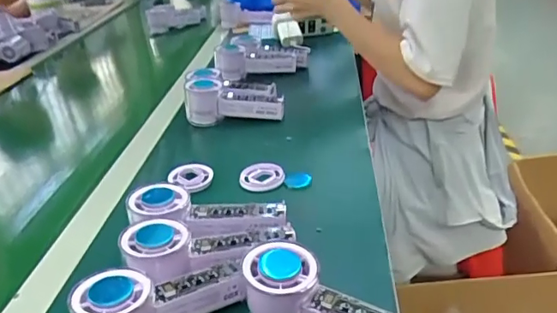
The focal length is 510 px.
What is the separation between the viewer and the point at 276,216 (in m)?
0.491

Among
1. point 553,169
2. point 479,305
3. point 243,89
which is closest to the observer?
point 243,89

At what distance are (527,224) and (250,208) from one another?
953 millimetres

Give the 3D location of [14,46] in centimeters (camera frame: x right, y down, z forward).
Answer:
(-61.3, -25.5, 118.4)

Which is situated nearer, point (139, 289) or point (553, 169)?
point (139, 289)

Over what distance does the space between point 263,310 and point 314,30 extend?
2.905 ft

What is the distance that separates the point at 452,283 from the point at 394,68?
433 millimetres

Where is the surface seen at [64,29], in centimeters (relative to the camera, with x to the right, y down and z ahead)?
(-56.2, -33.4, 134.3)

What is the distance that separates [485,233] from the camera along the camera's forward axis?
1002mm

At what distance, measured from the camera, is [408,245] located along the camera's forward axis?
3.255 ft

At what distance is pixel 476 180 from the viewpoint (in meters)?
1.002

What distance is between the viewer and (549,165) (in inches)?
53.74

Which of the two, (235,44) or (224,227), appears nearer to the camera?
(224,227)

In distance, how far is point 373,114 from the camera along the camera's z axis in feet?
3.525

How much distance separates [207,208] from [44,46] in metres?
0.971

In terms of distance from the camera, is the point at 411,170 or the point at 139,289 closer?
the point at 139,289

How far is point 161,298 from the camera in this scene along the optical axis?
15.33 inches

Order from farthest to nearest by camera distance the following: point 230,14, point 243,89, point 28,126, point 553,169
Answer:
point 28,126
point 553,169
point 230,14
point 243,89

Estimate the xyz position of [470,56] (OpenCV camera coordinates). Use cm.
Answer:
(35.5, -18.6, 94.2)

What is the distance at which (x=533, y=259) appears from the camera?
1.234 metres

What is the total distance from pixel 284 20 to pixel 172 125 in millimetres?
416

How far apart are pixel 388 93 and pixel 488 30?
0.228 meters

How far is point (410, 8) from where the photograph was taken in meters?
0.743
